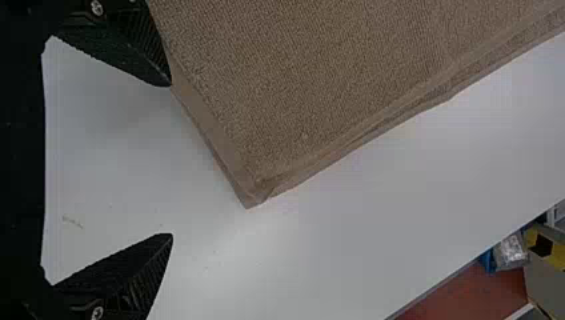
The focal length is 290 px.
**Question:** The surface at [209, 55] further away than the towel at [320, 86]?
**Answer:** no

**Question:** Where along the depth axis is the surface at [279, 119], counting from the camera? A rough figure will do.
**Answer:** 0.22 m

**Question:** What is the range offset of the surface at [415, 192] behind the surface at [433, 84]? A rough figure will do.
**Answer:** 0.05 m

